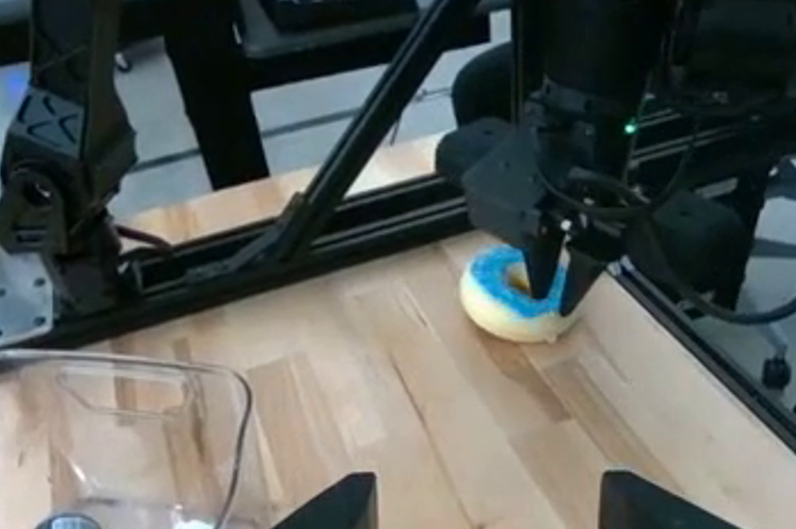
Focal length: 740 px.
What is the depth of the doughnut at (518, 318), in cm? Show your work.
Physical size ≈ 8.3 cm
Opposite edges: (463, 274), (574, 321)
Apparent size = √((574 − 463)² + (321 − 274)²) = 121 px
Depth = focal length × physical size / apparent size = 740 × 8.3 / 121 = 50.8 cm
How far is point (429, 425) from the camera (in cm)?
45.8
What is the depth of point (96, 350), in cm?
53.9
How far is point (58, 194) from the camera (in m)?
0.45
